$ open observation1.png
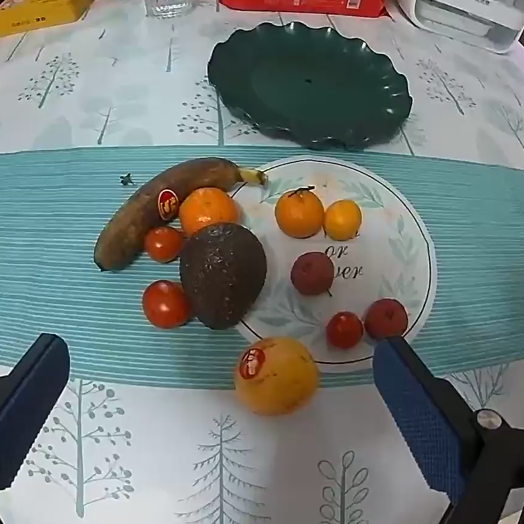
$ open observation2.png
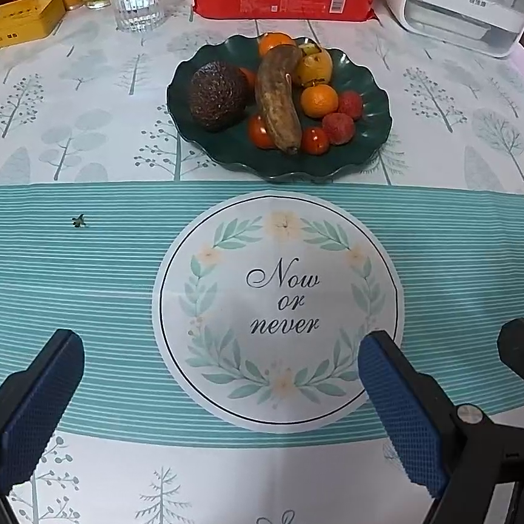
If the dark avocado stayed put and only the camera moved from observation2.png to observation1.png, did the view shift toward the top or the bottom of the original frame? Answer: the top
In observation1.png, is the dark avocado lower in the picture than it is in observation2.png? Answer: yes
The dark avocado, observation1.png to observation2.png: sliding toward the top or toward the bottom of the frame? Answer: toward the top
